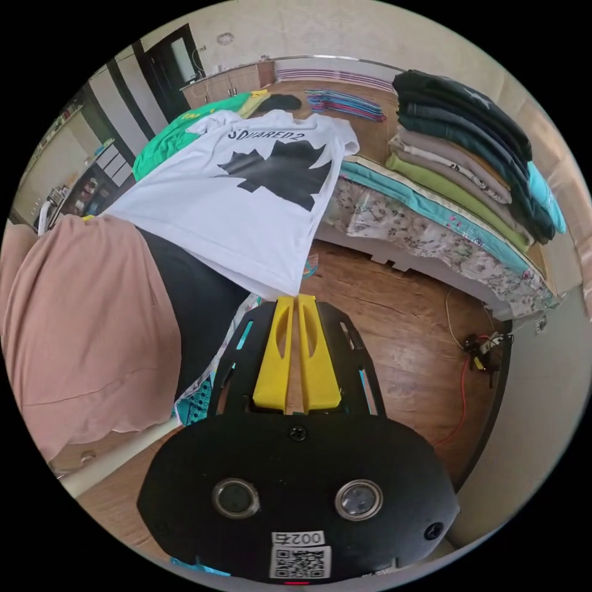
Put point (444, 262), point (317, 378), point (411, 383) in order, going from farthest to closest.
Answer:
point (411, 383)
point (444, 262)
point (317, 378)

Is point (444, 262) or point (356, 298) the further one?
point (356, 298)

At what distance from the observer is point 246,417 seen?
48mm

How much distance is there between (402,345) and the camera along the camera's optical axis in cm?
86.9

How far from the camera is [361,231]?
685 millimetres

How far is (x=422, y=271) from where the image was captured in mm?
878

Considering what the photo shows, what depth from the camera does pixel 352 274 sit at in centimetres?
100.8

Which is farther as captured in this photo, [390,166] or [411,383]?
[411,383]

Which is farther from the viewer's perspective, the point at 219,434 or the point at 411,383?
the point at 411,383

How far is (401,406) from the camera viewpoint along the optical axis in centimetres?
77.3

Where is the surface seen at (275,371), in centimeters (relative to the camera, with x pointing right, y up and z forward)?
(-0.9, -3.1, 6.8)

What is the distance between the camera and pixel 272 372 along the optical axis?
68 mm

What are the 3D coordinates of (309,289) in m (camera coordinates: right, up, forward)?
(0.064, 0.051, 1.003)

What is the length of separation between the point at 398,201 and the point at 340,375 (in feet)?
2.070

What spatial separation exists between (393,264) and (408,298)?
23.7 cm

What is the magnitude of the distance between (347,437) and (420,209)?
0.670 m

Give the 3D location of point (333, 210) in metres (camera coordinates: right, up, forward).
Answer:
(0.147, 0.367, 0.659)

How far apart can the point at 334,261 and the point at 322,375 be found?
1030 millimetres

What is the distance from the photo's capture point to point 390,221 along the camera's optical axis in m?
0.576

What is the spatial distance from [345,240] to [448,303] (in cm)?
84.8

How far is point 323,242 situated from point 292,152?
0.714m

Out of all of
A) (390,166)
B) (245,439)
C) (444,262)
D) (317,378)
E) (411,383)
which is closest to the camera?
(245,439)

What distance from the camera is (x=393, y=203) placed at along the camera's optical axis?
49.3cm
